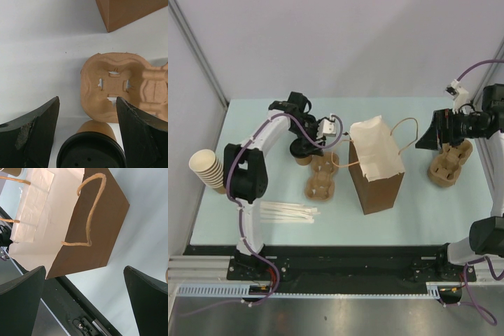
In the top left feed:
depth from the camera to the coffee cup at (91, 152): 152 millimeters
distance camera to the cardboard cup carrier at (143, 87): 191 millimeters
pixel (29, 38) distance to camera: 253 millimeters
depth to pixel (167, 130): 61 millimeters
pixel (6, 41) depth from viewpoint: 261 millimeters
